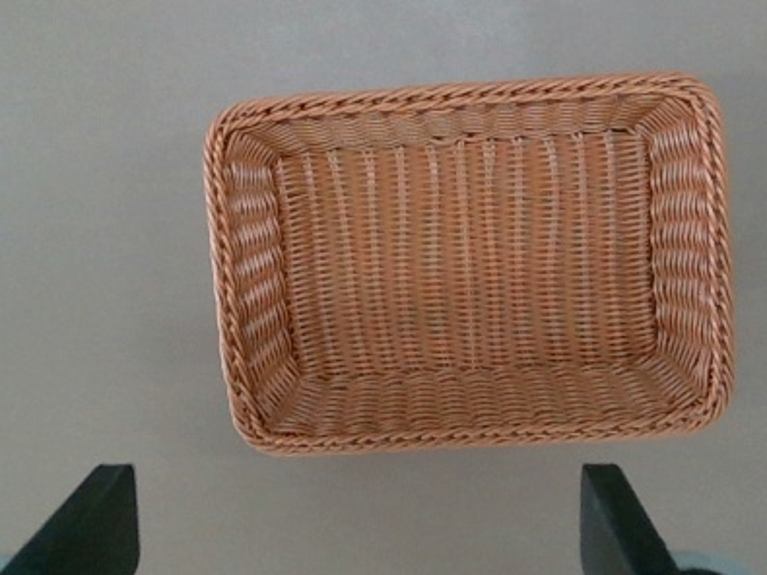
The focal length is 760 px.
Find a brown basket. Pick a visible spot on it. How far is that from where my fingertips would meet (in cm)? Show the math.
Where the fingertips would meet: at (360, 481), depth ≈ 16.4 cm
Brown basket: at (455, 265), depth ≈ 55.6 cm
Forward = object depth - fingertip depth = 55.6 - 16.4 = 39.2 cm
Right of the fingertips ≈ 4.5 cm
Down from the fingertips ≈ -1.2 cm
Total distance = sqrt(forward^2 + right^2 + down^2) = sqrt(39.2^2 + 4.5^2 + (-1.2)^2) = 39.5 cm
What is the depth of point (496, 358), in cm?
56.0
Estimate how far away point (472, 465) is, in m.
0.570
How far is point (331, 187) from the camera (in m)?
0.554
